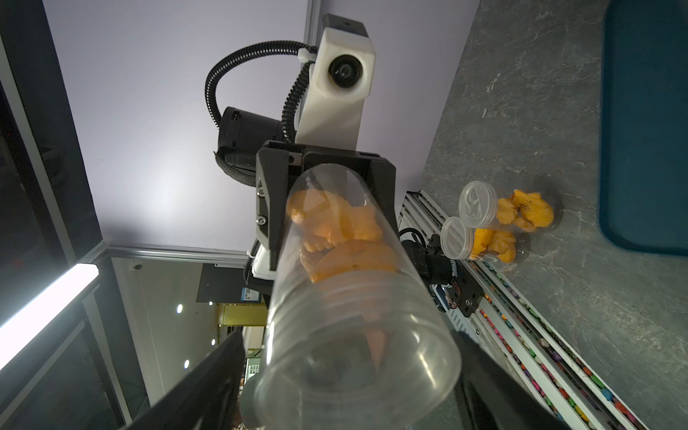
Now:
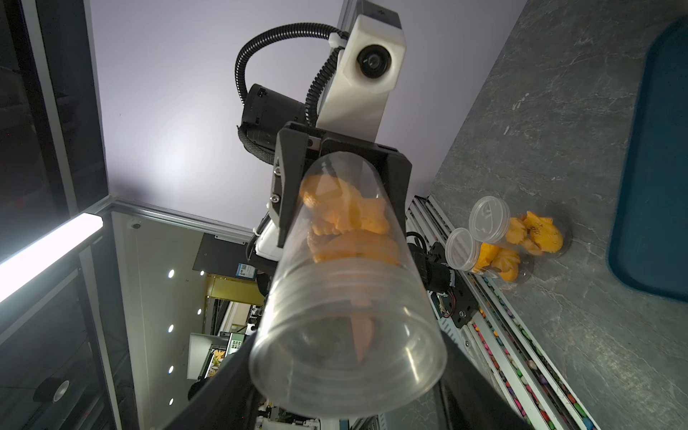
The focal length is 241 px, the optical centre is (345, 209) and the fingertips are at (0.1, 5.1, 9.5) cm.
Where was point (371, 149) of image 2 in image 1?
[353, 158]
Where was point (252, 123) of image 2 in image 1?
[229, 146]
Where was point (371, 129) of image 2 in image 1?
[351, 137]
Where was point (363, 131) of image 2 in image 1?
[343, 140]
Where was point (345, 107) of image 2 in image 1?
[322, 119]
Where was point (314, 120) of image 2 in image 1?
[293, 136]
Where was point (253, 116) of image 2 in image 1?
[230, 140]
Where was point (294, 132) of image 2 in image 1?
[273, 150]
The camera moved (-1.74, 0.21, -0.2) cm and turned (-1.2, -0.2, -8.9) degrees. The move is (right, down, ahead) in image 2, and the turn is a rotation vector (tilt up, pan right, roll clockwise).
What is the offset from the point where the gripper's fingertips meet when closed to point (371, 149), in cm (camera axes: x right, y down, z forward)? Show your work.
Same point in image 1: (353, 158)
Lens distortion: small
Corrected for the turn = (353, 158) rotated by (1.2, 0.2, 8.9) degrees = (362, 155)
Parallax in x = 362 − 371 = -9 px, too small to triangulate
Depth ≈ 18.6 cm
Right of the camera ≈ 2.0 cm
Down from the camera ≈ -4.3 cm
Offset = (right, down, depth) − fingertips = (2.0, -4.3, 18.6) − (0.1, 5.1, 9.5) = (1.9, -9.4, 9.1) cm
Would closing now pinch that exact spot? no
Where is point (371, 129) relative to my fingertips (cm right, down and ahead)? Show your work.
Same point in image 1: (351, 137)
Lens distortion: small
Corrected for the turn = (351, 137) rotated by (1.2, 0.2, 8.9) degrees = (363, 133)
Parallax in x = 363 − 371 = -8 px, too small to triangulate
Depth ≈ 18.9 cm
Right of the camera ≈ 2.0 cm
Down from the camera ≈ -5.8 cm
Offset = (right, down, depth) − fingertips = (2.0, -5.8, 18.9) − (0.1, 5.1, 9.5) = (1.9, -10.9, 9.4) cm
Would closing now pinch that exact spot? no
